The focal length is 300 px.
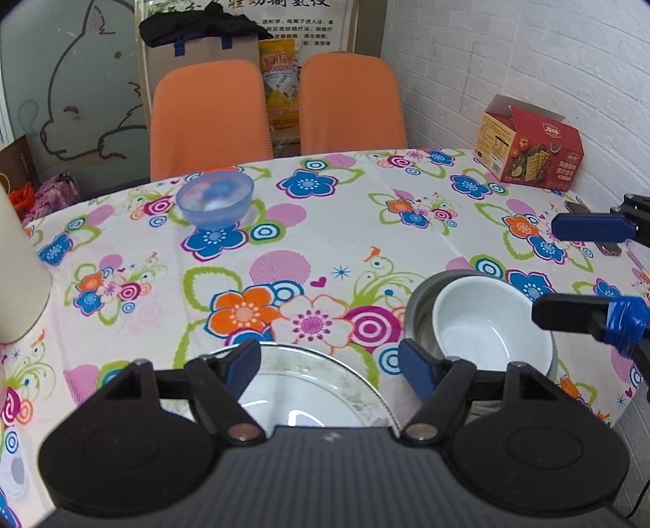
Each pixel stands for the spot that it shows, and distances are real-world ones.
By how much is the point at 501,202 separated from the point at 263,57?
105.6cm

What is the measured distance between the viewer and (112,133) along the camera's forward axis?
1014mm

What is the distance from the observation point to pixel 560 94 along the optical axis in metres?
0.477

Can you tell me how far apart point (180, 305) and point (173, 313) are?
12mm

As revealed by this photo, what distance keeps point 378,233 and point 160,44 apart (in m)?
1.055

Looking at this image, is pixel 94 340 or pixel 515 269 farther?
pixel 515 269

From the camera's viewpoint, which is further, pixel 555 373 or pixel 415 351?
pixel 555 373

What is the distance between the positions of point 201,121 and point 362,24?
35.27 inches

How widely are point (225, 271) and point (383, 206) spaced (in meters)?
0.229

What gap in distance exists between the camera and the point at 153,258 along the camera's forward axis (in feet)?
1.013

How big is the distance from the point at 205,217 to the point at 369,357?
22.5 cm

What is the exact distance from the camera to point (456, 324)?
264 millimetres

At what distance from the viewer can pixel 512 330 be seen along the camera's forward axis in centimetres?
24.5

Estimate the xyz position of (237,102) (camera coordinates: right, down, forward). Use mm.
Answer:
(-276, -469, 723)

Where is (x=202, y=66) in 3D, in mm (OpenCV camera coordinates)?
(-380, -578, 656)

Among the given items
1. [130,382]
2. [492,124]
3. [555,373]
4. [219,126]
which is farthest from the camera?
[219,126]

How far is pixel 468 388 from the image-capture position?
0.262 feet

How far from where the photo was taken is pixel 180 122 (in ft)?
2.311

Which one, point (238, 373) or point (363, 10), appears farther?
point (363, 10)

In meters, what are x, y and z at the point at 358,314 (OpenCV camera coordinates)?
(0.022, 0.041, 0.279)

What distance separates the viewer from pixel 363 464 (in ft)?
0.162

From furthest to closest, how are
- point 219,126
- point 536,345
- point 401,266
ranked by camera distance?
1. point 219,126
2. point 401,266
3. point 536,345

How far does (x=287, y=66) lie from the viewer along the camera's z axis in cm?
102.3
